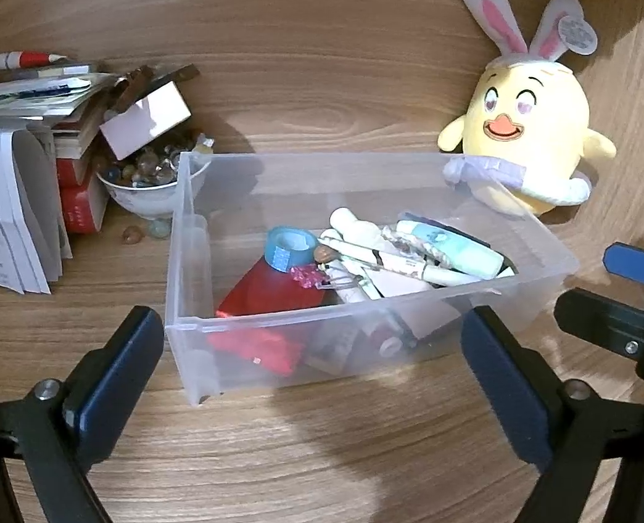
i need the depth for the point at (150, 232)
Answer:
about 12.2 in
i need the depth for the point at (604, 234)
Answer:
about 14.1 in
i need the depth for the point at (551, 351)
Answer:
about 10.1 in
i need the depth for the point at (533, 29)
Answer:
about 14.6 in
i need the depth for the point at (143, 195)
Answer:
about 10.8 in
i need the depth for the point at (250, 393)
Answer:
about 8.6 in
